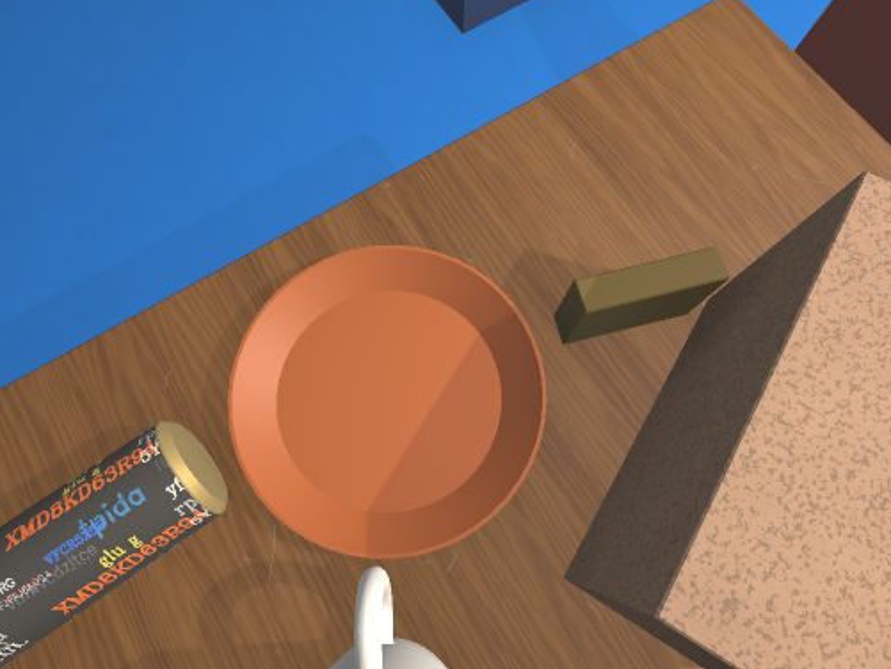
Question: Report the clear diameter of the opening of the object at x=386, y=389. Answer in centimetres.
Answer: 15.8 centimeters.

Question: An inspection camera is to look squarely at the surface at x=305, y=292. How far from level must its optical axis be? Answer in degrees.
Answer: 52 degrees.

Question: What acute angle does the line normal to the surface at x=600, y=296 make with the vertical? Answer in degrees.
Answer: 0 degrees.

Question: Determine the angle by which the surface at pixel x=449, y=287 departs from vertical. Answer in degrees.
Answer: 53 degrees.

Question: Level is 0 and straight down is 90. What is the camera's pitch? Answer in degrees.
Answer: 72 degrees.

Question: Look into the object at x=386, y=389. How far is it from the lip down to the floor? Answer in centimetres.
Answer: 1.5 centimeters.

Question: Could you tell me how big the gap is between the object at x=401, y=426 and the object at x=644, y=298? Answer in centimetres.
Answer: 1.9 centimeters.

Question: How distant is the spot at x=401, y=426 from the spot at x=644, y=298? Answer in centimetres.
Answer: 13.6 centimeters.

